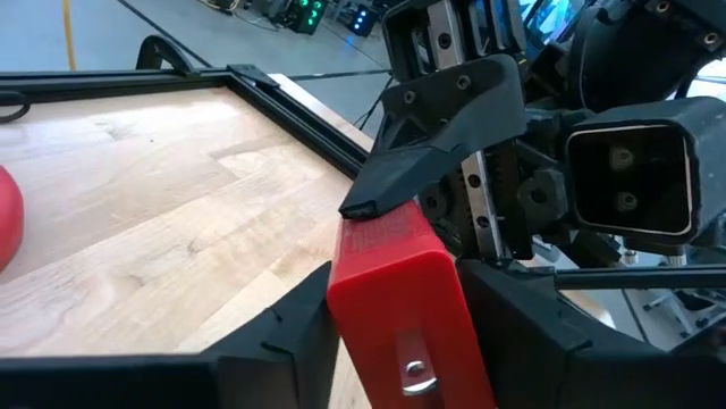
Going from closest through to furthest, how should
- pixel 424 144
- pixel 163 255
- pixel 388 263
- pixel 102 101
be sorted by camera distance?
1. pixel 388 263
2. pixel 424 144
3. pixel 163 255
4. pixel 102 101

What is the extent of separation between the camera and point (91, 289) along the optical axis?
23.0cm

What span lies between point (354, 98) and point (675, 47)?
358.6 centimetres

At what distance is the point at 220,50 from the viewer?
114.07 inches

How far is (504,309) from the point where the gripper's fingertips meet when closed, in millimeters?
37

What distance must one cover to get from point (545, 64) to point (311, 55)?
166.39 inches

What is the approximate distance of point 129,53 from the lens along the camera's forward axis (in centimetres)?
216.2

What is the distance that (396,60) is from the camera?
0.17 m

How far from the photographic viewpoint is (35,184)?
0.26m

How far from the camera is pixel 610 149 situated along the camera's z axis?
0.466ft

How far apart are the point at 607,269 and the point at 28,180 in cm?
58.7

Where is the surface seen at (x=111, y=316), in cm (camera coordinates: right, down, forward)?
(-15.7, 6.7, 22.4)

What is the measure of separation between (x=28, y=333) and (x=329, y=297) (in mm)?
218

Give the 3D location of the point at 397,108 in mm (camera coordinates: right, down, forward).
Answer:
(14, -43, 159)

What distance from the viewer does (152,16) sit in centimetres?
272.8

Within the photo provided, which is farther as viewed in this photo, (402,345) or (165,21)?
(165,21)

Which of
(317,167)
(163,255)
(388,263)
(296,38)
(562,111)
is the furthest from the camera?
(296,38)

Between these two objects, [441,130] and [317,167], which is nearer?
[441,130]

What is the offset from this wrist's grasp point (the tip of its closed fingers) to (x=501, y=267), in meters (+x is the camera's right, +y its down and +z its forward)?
(0.050, 0.007, 0.053)

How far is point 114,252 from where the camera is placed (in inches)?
10.03

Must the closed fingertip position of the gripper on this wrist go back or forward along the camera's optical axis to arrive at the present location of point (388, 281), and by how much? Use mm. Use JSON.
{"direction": "back", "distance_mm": 36}

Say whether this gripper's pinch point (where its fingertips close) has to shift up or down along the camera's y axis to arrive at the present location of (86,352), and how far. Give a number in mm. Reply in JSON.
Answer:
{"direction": "down", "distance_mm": 62}

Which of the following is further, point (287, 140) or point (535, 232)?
point (287, 140)

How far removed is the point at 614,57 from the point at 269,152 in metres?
0.37

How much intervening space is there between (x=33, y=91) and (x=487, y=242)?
39.3 cm

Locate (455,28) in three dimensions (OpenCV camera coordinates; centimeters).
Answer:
(3.6, -7.2, 14.6)

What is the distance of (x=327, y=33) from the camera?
203.81 inches
